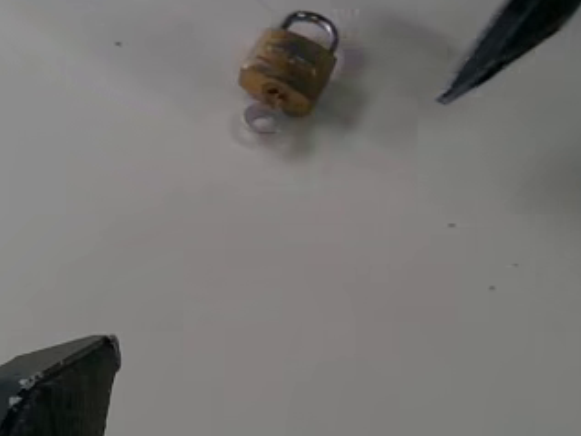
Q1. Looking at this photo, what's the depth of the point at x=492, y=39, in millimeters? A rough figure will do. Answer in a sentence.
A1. The distance from the camera to the point at x=492, y=39 comes out to 204 mm.

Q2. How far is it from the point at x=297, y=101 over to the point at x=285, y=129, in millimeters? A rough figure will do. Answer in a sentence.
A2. The estimated distance from the point at x=285, y=129 to the point at x=297, y=101 is 10 mm.

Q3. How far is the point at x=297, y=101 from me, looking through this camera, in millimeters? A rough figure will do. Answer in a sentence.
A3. The range from the camera to the point at x=297, y=101 is 223 mm.

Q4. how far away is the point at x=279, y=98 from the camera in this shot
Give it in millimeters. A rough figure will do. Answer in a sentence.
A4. Relative to the camera, the point at x=279, y=98 sits at a depth of 224 mm.

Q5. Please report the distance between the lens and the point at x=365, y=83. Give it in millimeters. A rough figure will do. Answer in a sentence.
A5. In this image, the depth of the point at x=365, y=83 is roughly 240 mm.

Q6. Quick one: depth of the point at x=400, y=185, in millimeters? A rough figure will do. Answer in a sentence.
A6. The distance from the camera to the point at x=400, y=185 is 216 mm.

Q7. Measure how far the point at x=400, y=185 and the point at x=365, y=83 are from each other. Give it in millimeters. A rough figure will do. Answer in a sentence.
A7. The distance separating the point at x=400, y=185 and the point at x=365, y=83 is roughly 42 mm.

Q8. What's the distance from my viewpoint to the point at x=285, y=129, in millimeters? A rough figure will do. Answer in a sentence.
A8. The range from the camera to the point at x=285, y=129 is 220 mm.

